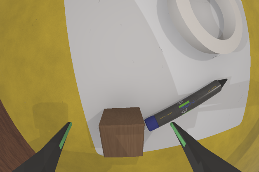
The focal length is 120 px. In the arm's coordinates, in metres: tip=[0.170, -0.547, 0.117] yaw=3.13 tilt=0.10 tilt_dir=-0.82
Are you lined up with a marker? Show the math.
Marker: pixel (184, 105)
Spot straight below the gripper: (122, 114)
Gap right in the picture ~ 0.071 m
Gap up in the picture ~ 0.020 m
Picture right, in the arm's axes = (cos(yaw), sin(yaw)) = (cos(3.13), sin(3.13)) = (-1.000, 0.012)
Picture up, in the arm's axes = (-sin(yaw), cos(yaw)) = (-0.012, -1.000)
Move = gap right * picture right + gap up * picture up = 0.071 * (-1.000, 0.012) + 0.020 * (-0.012, -1.000) = (-0.071, -0.019) m
Goal = tip + move = (0.170, -0.547) + (-0.071, -0.019) = (0.099, -0.566) m
Length of the move = sqrt((-0.071)**2 + (-0.019)**2) = 0.073 m
Lined up (within 0.02 m)? 0.073 >= 0.02, so no
